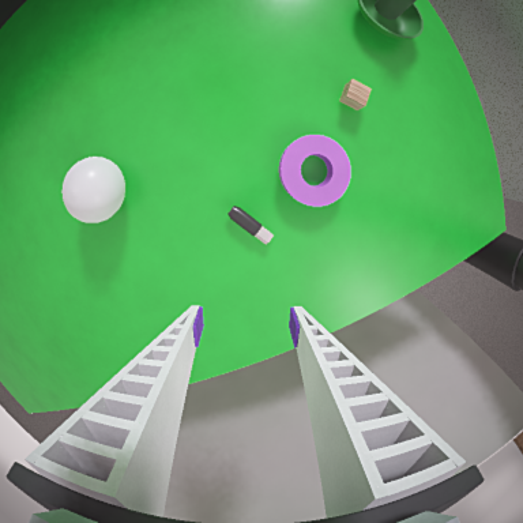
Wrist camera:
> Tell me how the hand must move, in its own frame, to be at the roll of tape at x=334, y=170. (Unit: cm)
Right by 8.3 centimeters, up by 7.5 centimeters, forward by 13.1 centimeters
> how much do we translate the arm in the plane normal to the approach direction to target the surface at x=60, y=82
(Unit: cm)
Left by 23.0 centimeters, up by 21.0 centimeters
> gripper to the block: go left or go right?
Right
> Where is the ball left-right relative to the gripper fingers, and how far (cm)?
Left by 13.4 centimeters
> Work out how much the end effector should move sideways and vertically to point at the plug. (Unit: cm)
Right by 0.3 centimeters, up by 2.0 centimeters
